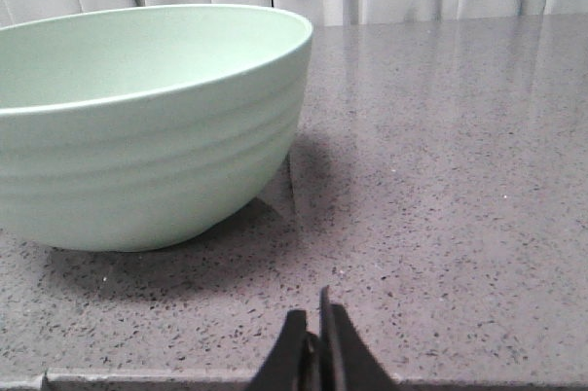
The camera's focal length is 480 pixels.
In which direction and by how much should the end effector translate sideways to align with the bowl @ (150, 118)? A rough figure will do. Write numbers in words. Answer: Six centimetres left.
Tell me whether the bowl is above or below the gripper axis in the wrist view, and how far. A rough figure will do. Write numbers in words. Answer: Four centimetres up.
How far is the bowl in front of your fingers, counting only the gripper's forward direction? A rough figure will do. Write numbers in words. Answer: Seven centimetres.
